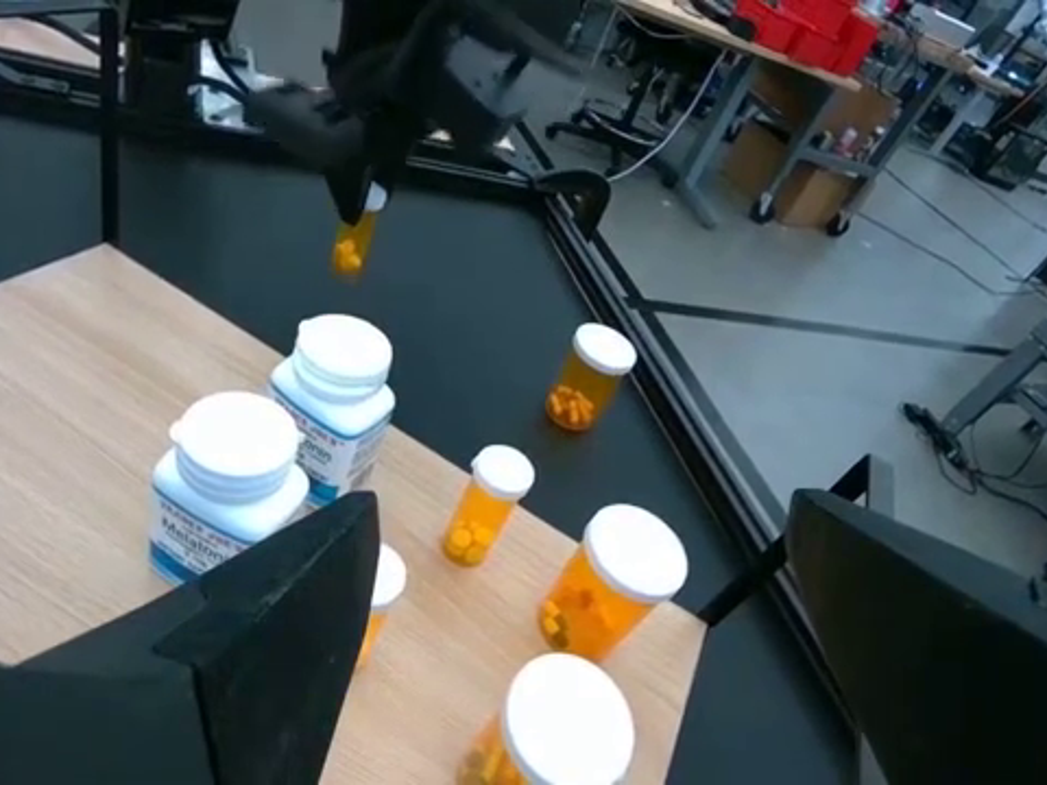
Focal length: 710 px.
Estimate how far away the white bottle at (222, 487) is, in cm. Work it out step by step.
Physical size ≈ 5.2 cm
Endpoints: (153, 487), (306, 487)
Size in pixels = 306 - 153 = 153 px
Depth = focal length × physical size / size in pixels = 710 × 5.2 / 153 = 24.1 cm
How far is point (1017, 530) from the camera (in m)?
2.345
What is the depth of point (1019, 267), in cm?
445.4
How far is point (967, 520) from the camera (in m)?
2.284
